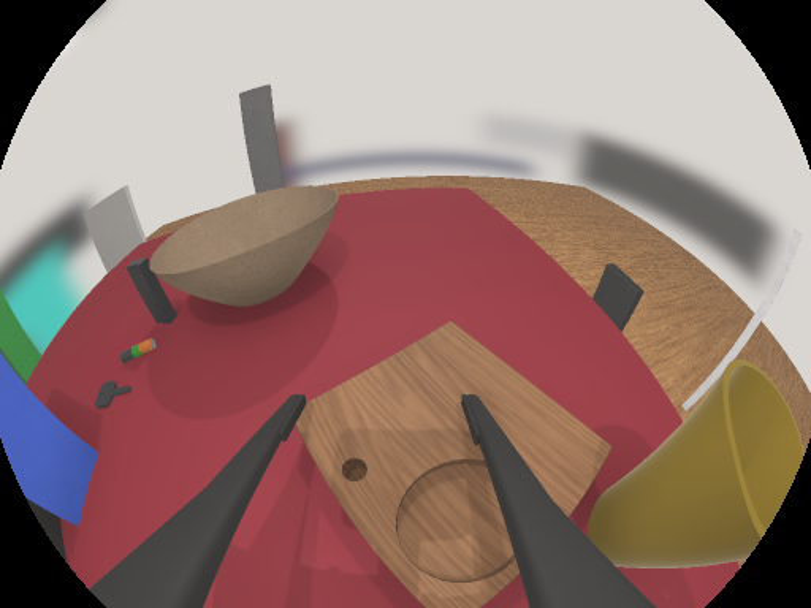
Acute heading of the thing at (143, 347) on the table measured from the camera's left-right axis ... 31°
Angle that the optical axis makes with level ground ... 39°
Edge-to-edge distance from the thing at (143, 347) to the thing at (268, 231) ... 2.3 in
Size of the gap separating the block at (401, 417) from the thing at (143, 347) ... 6.9 in
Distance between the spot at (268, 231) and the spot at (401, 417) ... 10.2 in
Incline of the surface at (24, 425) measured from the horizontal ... 90°
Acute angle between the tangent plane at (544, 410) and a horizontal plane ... 0°
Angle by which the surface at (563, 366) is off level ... 0°
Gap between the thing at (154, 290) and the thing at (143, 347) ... 1.1 in
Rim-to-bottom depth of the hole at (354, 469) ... 0.6 in
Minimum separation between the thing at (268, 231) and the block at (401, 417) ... 3.6 in
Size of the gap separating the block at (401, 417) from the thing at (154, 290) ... 7.5 in
